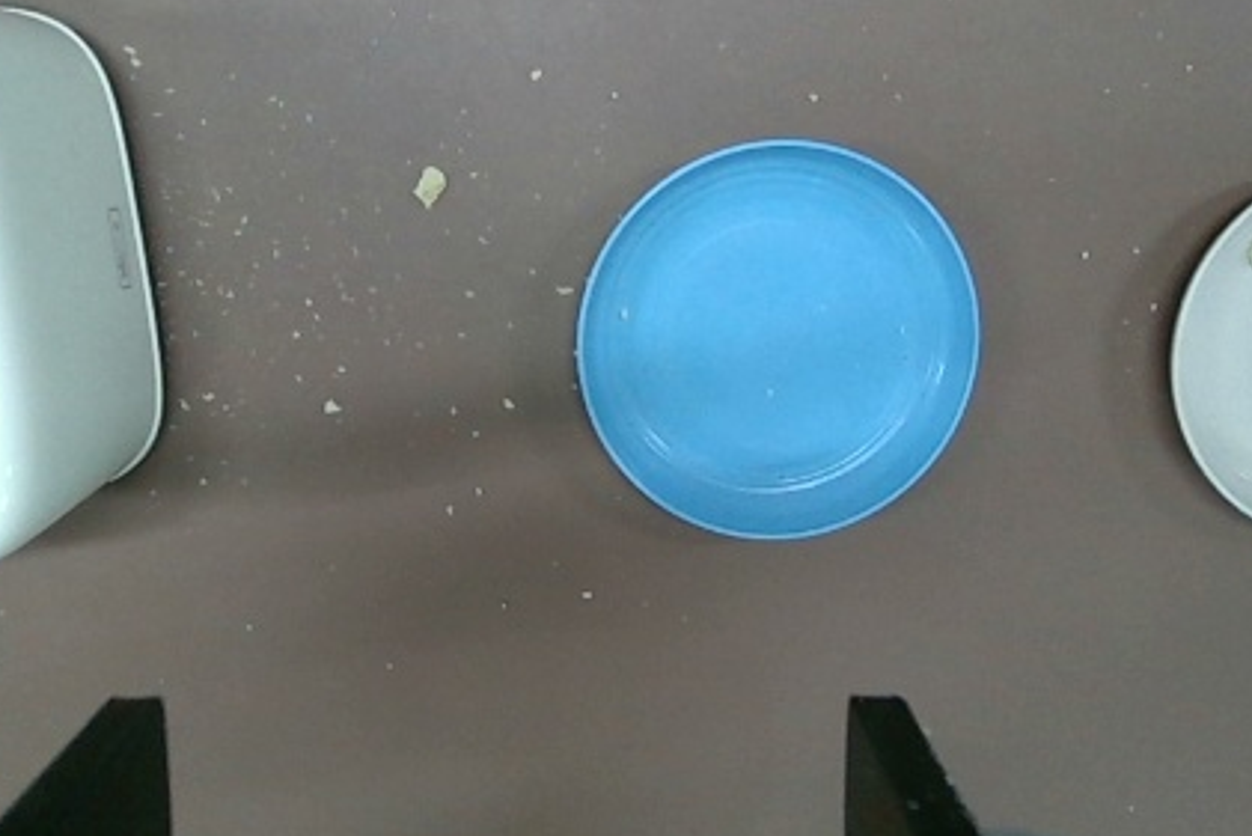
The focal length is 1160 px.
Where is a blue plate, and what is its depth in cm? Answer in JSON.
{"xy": [777, 340], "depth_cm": 58.0}
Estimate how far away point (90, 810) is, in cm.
12.6
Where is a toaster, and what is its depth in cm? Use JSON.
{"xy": [40, 275], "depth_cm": 44.0}
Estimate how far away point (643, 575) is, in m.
0.600
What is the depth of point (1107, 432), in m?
0.597
